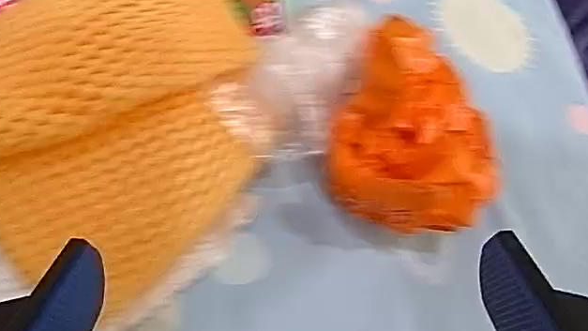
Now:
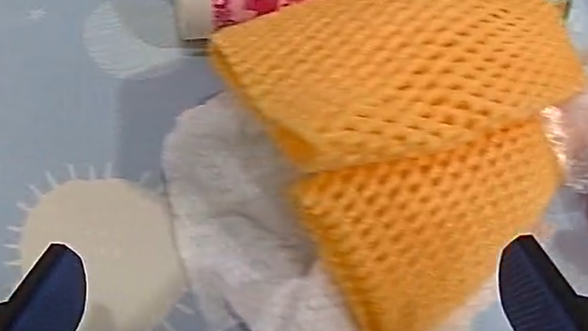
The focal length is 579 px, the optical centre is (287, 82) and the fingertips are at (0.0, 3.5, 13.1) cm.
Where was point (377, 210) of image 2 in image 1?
[22, 199]
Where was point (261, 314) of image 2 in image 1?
out of view
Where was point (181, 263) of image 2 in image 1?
out of view
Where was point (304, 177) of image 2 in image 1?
out of view
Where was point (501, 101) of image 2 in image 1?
[115, 85]
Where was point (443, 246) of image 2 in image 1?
[95, 227]
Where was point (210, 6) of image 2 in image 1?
out of view
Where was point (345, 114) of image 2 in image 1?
out of view
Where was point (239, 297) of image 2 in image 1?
out of view
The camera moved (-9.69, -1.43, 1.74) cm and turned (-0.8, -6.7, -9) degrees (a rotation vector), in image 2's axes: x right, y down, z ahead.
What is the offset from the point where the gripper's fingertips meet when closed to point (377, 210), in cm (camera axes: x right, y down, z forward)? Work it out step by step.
Match in image 1: (22, 199)
Lens distortion: too large to triangulate
Depth ≈ 16.6 cm
Right of the camera = (x - centre x) · depth / focal length = (377 - 287) · 16.6 / 579 = 2.6 cm
Down from the camera = (y - centre y) · depth / focal length = (210 - 82) · 16.6 / 579 = 3.7 cm
From the fingertips = (right, down, depth) - fingertips = (2.6, 3.7, 16.6) - (0.0, 3.5, 13.1) = (2.6, 0.2, 3.5) cm
Between the fingers? no
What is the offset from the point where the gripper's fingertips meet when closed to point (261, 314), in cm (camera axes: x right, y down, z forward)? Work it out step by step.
Match in image 1: out of view, so can't triangulate
Depth ≈ 17.3 cm
Right of the camera ≈ -0.8 cm
Down from the camera ≈ 7.4 cm
From the fingertips = (right, down, depth) - fingertips = (-0.8, 7.4, 17.3) - (0.0, 3.5, 13.1) = (-0.8, 3.9, 4.2) cm
Between the fingers? no
